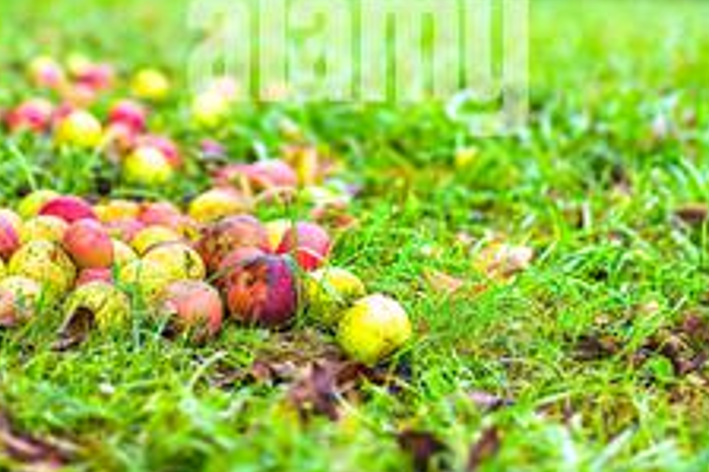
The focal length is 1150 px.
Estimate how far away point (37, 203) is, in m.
2.72
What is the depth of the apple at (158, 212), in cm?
274.2
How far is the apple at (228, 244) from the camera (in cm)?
248.4
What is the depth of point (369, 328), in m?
2.16
